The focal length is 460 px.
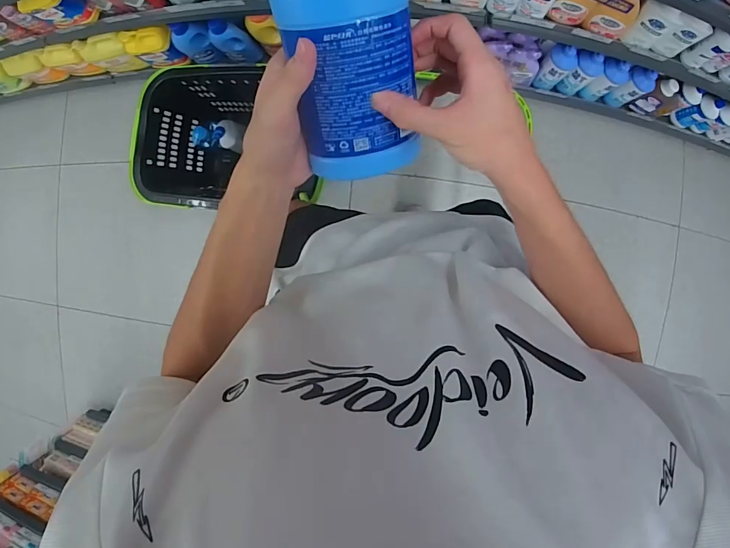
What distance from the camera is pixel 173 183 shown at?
47.05 inches

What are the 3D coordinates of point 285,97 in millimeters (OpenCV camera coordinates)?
(-48, -113, 270)

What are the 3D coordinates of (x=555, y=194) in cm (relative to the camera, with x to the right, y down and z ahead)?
(14.7, -6.2, 32.5)

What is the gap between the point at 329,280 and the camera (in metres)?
0.432

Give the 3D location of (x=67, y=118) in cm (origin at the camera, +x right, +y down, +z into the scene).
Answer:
(-120.6, -68.2, 151.5)

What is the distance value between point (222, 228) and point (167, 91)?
3.331ft

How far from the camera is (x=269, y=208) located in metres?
0.348

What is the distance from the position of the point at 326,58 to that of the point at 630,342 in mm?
360

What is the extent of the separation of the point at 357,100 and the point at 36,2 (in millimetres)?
1066

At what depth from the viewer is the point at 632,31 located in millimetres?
783

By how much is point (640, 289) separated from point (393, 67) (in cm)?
166.3

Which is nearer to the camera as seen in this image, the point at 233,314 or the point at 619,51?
the point at 233,314

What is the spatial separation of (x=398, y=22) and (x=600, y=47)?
974 millimetres

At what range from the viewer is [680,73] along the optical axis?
36.97 inches

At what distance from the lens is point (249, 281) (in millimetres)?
377

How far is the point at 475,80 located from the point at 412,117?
0.051 meters

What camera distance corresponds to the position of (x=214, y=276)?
1.193ft

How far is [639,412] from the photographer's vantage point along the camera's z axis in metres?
0.219

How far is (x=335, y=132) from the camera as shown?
31.1cm
